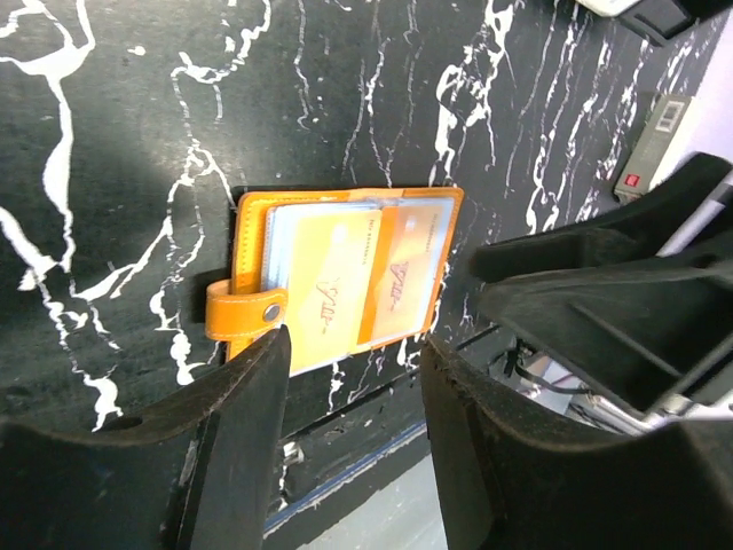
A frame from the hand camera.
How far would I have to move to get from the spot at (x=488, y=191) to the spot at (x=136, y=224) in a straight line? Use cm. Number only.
23.9

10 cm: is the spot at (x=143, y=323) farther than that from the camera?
Yes

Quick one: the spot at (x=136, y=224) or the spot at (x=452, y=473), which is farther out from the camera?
spot at (x=136, y=224)

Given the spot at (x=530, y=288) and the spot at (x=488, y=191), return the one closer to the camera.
spot at (x=530, y=288)

